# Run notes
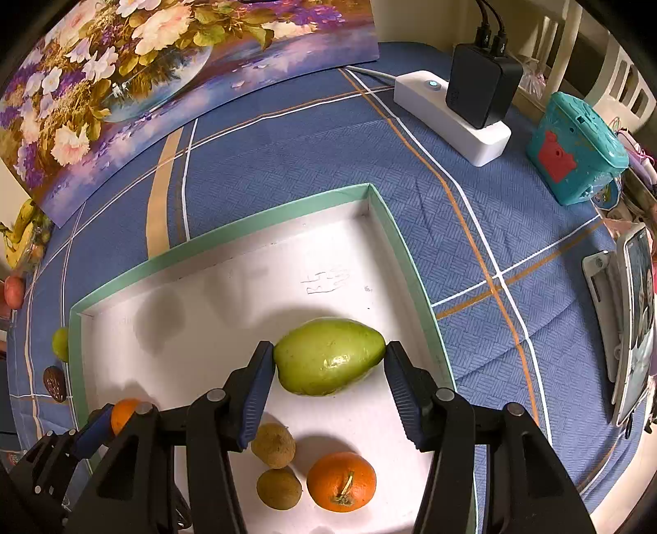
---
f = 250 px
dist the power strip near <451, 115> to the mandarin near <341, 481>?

My estimate is 252 mm.

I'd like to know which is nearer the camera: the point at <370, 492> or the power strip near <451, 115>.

Looks like the point at <370, 492>.

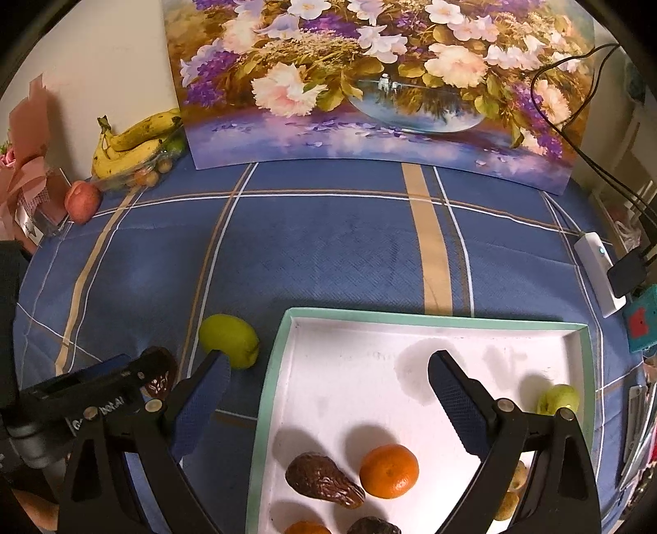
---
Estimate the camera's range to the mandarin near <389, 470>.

The mandarin near <389, 470> sits about 116 mm away.

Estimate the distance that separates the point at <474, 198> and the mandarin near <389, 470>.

I get 286 mm.

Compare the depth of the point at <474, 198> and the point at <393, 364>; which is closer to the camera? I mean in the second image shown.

Should be the point at <393, 364>.

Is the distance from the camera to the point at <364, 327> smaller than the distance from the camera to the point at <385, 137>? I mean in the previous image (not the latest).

Yes

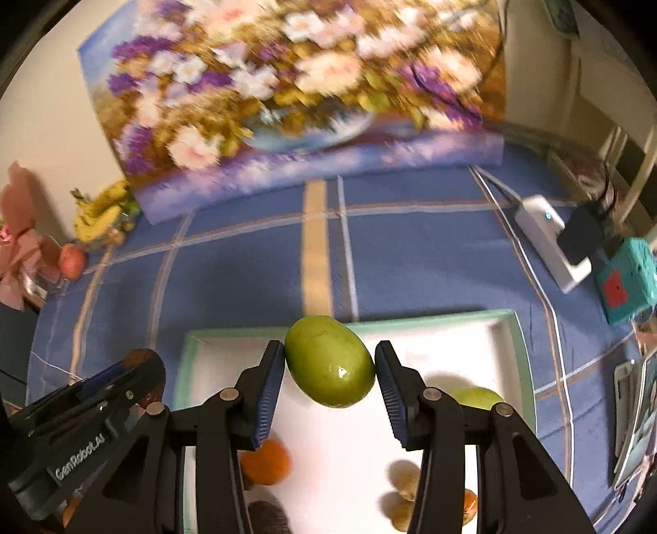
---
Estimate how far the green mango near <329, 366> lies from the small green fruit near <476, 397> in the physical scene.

Straight line: 116 mm.

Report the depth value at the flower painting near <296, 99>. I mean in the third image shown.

I'd estimate 238 mm.

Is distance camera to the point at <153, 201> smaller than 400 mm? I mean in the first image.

Yes

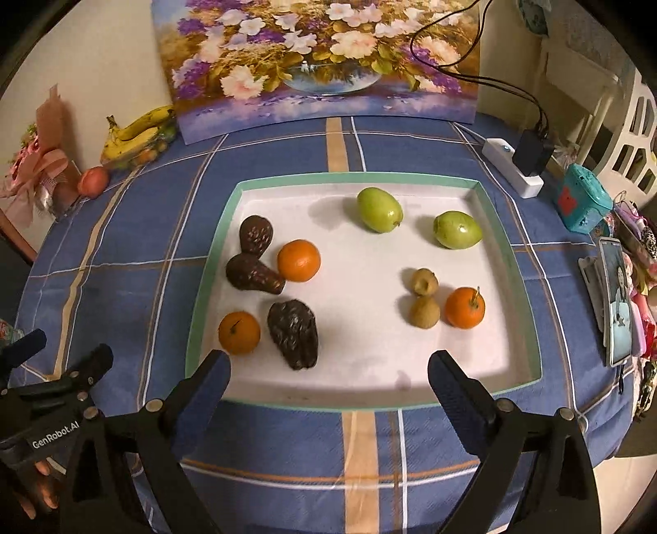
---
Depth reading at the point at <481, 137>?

The camera is 327 mm from the point at <481, 137>.

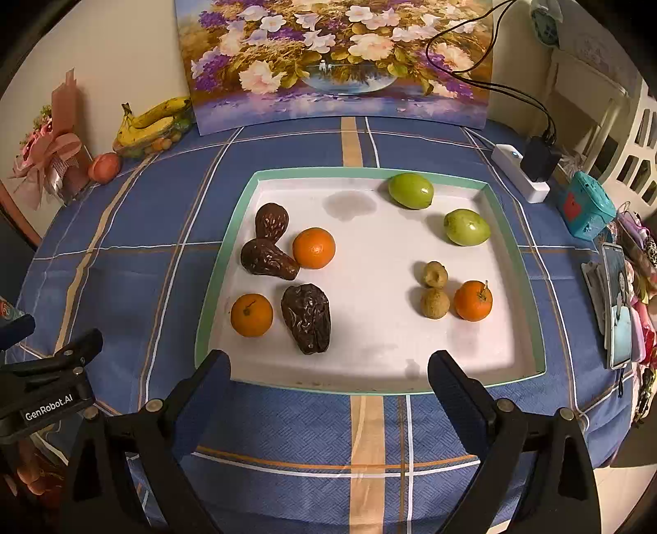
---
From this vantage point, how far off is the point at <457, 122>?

Estimated at 370 mm.

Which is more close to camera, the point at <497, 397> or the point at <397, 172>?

The point at <497, 397>, I think.

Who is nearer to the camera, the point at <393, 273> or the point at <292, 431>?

That's the point at <292, 431>.

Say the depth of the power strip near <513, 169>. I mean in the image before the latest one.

It's roughly 266 mm from the lens.

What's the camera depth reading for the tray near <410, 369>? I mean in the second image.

The camera is 172 mm from the tray near <410, 369>.

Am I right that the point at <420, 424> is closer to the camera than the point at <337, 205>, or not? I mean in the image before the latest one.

Yes

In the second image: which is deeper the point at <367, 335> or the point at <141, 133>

The point at <141, 133> is the more distant one.

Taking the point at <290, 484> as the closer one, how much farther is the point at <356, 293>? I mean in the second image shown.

Estimated 81 mm.

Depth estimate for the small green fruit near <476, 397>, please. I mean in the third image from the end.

Looks like 137 mm.

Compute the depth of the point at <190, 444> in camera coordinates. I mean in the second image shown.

It's 63 mm away.

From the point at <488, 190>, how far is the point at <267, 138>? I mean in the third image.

Around 295 mm.

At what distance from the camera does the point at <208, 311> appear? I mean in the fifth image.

The camera is 194 mm from the point at <208, 311>.

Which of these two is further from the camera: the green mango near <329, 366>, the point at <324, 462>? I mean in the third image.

The point at <324, 462> is farther.

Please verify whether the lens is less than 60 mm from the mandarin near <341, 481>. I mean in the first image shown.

No

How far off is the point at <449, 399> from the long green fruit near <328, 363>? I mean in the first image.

Close to 49 mm.

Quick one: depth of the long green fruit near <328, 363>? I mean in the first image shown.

It's about 97 mm away.

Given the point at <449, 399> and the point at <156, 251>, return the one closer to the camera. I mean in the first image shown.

The point at <449, 399> sits closer.

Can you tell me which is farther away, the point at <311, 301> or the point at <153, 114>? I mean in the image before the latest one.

The point at <153, 114>, it's more distant.

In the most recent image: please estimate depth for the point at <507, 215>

257 mm or so.

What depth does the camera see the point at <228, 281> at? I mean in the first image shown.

It's about 158 mm away.

